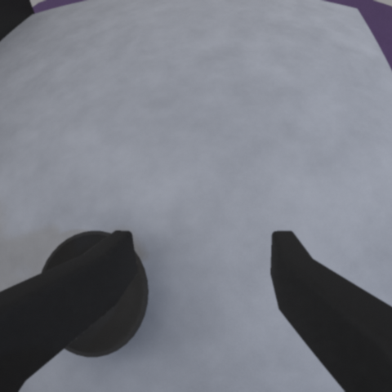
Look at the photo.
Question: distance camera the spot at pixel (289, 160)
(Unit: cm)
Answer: It's roughly 24.5 cm from the lens.

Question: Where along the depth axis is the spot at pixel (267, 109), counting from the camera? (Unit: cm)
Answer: 28.3 cm from the camera.

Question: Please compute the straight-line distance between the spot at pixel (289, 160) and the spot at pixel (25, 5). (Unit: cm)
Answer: 91.3 cm or so.

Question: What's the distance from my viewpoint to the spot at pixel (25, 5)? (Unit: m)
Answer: It's about 0.592 m away.

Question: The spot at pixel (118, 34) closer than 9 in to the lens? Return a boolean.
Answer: False

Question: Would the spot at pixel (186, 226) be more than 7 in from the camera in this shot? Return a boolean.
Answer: True

